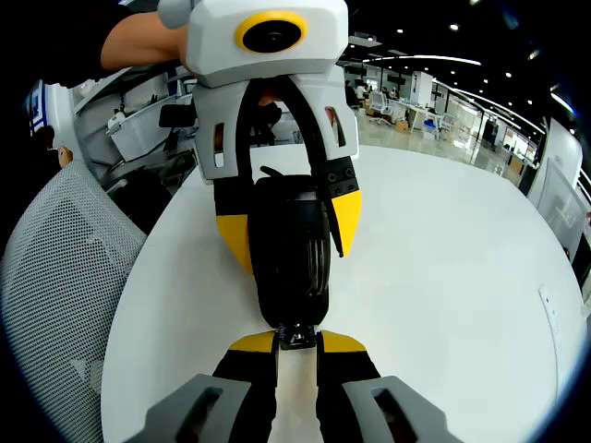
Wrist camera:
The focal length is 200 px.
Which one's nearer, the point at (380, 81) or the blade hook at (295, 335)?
The blade hook at (295, 335).
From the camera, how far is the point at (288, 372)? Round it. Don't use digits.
Four inches.
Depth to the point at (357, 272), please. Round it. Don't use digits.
Seven inches.
